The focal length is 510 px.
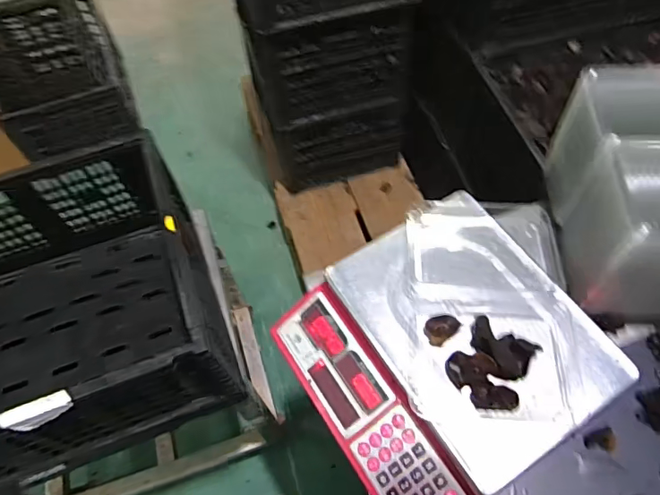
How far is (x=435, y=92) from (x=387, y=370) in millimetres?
873

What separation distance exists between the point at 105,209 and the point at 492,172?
749 millimetres

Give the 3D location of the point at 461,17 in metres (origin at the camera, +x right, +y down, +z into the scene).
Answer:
(0.274, -0.477, 1.034)

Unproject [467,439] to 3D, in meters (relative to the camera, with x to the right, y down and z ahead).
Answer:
(0.139, 0.194, 0.507)

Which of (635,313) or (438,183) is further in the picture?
(438,183)

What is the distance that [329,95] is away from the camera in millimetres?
1278

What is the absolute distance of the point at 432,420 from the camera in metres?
0.52

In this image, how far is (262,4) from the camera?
3.353ft

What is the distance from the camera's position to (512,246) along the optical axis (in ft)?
1.95

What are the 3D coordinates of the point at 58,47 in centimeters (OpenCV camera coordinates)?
(-92.7, -68.5, 177.4)

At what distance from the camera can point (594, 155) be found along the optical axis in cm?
60.8

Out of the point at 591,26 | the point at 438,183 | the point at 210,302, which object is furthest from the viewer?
the point at 438,183

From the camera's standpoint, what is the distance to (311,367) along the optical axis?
0.61 meters

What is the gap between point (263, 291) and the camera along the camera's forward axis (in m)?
1.58

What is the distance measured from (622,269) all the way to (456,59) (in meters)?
0.69

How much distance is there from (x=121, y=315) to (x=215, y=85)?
1154 millimetres

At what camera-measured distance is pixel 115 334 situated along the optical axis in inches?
35.18

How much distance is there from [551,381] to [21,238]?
852 millimetres

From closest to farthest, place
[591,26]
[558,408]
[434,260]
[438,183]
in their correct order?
[558,408]
[434,260]
[591,26]
[438,183]

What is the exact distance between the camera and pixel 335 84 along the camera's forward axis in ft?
4.13

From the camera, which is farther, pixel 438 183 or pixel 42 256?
pixel 438 183

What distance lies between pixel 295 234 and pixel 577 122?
986 millimetres

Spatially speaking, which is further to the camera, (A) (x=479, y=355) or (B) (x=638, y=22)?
(B) (x=638, y=22)
